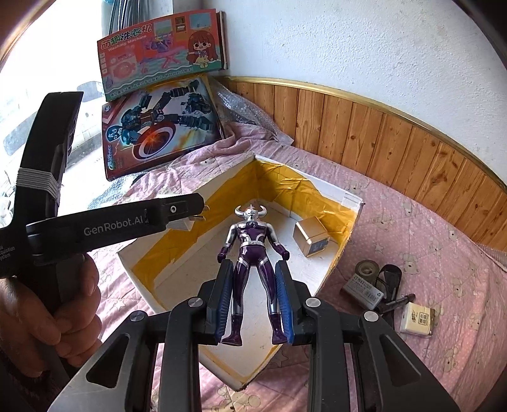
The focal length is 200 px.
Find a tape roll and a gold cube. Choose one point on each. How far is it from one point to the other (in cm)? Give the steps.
Tape roll: at (367, 269), depth ≈ 30.3 cm
Gold cube: at (310, 235), depth ≈ 32.2 cm
Offset in the image plane ≈ 12.7 cm
Depth offset = 32.2 − 30.3 = 1.9 cm
Total distance = √(offset in the image plane² + depth offset²) = √(12.7² + 1.9²) = 12.8 cm
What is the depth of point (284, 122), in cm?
63.0
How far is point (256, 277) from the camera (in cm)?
32.1
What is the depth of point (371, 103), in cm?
39.3
